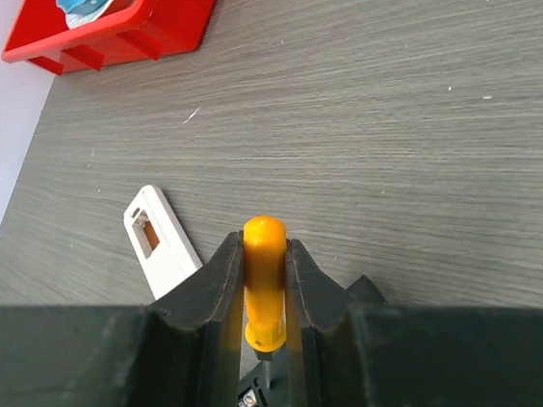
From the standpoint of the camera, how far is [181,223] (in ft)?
1.079

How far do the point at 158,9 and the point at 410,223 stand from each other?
29.1 cm

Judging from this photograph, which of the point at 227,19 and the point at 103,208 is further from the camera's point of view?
the point at 103,208

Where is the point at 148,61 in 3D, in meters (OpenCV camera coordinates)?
(-0.147, -0.171, 0.448)

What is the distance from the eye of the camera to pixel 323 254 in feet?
0.777

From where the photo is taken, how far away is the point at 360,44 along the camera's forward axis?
264 mm

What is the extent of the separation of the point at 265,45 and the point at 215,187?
0.131 meters

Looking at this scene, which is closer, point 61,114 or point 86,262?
point 86,262

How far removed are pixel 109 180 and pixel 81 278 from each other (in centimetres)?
11.2

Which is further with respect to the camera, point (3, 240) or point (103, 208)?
point (3, 240)

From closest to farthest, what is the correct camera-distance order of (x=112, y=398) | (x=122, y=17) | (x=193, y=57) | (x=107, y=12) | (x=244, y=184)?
(x=112, y=398), (x=244, y=184), (x=122, y=17), (x=193, y=57), (x=107, y=12)

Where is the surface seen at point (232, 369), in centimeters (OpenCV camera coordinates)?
(-0.9, 3.8, 8.7)

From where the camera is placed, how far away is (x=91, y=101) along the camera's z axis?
1.707 ft

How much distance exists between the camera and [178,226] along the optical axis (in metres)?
0.316

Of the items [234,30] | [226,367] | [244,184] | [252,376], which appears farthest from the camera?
[234,30]

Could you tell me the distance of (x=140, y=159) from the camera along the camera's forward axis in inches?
15.79

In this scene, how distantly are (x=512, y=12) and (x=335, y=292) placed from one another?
210mm

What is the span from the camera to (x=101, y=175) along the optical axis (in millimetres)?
444

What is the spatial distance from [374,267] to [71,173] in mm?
434

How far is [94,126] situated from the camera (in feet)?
1.612

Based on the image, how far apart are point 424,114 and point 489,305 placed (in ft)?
0.363

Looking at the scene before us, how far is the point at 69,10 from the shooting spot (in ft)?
1.615

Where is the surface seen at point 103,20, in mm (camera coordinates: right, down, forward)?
(-162, -176, 358)
